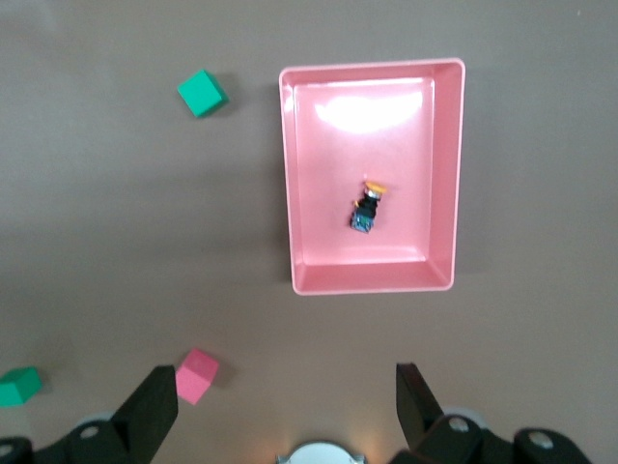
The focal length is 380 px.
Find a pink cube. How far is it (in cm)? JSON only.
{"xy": [196, 372], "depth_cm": 66.9}
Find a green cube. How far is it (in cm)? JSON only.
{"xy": [203, 94], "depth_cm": 53.9}
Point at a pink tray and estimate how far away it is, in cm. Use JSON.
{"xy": [380, 123], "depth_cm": 58.6}
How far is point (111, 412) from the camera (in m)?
0.77
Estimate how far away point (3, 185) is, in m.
0.64
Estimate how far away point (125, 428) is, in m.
0.11
